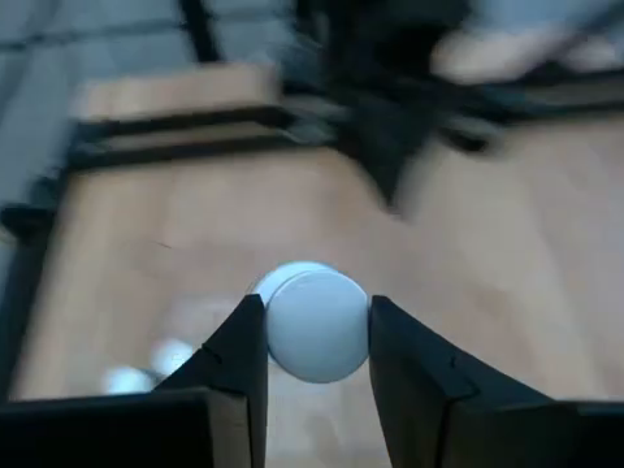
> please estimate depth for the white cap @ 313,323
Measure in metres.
0.099 m
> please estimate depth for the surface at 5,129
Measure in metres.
1.808 m
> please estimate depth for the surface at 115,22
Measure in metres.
2.186 m
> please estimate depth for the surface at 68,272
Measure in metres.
0.450 m
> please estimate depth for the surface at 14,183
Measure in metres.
1.632 m
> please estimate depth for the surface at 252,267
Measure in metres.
0.444 m
